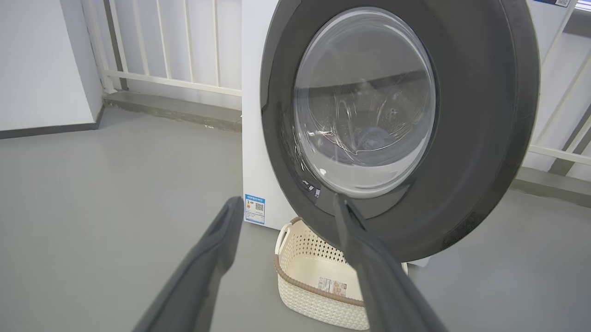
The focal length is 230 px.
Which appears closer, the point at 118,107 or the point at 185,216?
the point at 185,216

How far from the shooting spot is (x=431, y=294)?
22.21 inches

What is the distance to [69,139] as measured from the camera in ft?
3.764

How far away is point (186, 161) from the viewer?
1.049m

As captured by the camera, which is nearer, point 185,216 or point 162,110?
point 185,216

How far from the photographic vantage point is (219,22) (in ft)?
3.767

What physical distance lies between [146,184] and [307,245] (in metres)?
0.680

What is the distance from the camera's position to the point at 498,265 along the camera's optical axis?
2.224ft

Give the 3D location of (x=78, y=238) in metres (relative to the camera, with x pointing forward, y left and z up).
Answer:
(0.620, 0.620, -0.221)

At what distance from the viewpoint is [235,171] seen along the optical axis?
100.9 centimetres

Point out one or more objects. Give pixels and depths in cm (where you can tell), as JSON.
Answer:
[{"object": "white railing", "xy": [184, 84], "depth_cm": 136.6}, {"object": "door", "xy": [480, 138]}]

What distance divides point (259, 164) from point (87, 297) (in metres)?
0.495

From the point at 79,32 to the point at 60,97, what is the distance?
1.221 feet

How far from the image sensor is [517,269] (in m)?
0.668

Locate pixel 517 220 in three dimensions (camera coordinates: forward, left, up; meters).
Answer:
(0.906, -0.950, -0.247)

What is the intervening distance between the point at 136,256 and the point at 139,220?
15.0cm

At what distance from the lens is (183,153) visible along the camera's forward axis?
3.642 feet

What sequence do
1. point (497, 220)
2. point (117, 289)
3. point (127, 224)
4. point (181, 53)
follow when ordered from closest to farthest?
point (117, 289), point (127, 224), point (497, 220), point (181, 53)
